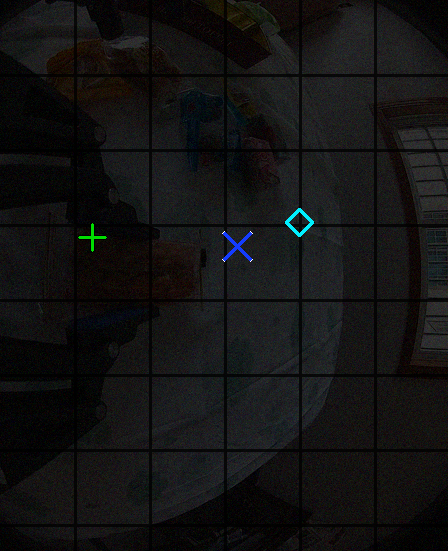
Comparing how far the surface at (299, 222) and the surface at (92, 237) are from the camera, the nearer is the surface at (92, 237).
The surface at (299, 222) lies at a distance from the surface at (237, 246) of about 13.3 cm.
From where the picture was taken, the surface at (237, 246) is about 18.1 cm away.
